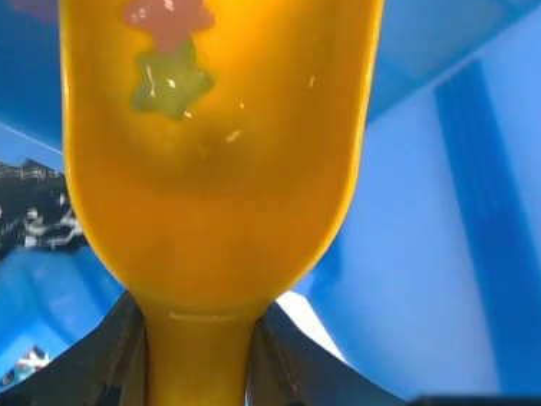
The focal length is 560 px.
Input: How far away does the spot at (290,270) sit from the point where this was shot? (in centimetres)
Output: ~11.6 centimetres
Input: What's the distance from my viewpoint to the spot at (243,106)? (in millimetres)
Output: ~111 millimetres
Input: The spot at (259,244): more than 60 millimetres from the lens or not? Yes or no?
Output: yes
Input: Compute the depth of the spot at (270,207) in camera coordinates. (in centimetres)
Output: ~11.5 centimetres
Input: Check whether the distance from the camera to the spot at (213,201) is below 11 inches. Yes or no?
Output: yes
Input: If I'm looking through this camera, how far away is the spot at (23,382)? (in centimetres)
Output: ~7.6 centimetres
